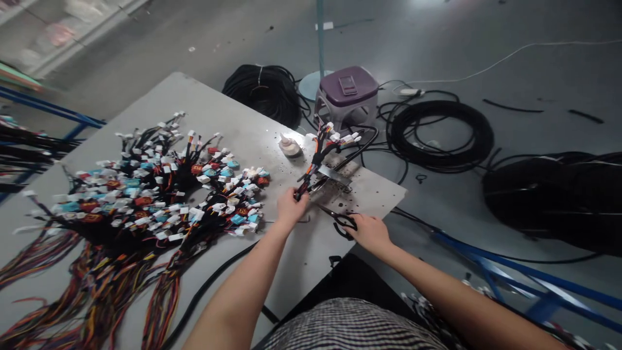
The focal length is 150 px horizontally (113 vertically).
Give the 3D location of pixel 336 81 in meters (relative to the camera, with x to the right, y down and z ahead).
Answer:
(0.189, -0.719, 0.880)

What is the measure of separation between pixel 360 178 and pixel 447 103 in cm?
142.3

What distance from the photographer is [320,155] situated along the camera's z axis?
399 millimetres

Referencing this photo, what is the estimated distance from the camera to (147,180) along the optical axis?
0.55 m

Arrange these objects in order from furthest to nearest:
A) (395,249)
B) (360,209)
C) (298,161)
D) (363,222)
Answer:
(298,161), (360,209), (363,222), (395,249)

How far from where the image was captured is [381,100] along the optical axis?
132.5 cm

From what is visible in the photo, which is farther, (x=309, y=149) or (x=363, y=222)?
(x=309, y=149)

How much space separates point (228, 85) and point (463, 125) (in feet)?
6.32

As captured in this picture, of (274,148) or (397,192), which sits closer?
(397,192)

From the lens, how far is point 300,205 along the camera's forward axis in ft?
1.25

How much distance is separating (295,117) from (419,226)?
1525 mm

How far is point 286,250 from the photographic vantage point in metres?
0.47

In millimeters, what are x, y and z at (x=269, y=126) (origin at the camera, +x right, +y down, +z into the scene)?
(-132, -252, 589)

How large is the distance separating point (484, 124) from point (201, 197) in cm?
194.1

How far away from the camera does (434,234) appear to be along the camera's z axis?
106.4cm

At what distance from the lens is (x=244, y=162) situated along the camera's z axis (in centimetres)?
56.8

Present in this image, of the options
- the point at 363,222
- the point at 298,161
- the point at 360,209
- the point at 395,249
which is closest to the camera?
the point at 395,249

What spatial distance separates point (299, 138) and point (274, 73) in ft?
3.71

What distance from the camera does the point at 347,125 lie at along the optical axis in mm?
1205

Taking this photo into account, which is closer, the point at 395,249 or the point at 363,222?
the point at 395,249

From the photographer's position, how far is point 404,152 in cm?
123.3

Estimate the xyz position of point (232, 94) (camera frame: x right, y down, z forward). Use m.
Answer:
(-0.602, -0.921, 1.301)

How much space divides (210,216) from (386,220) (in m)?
1.27
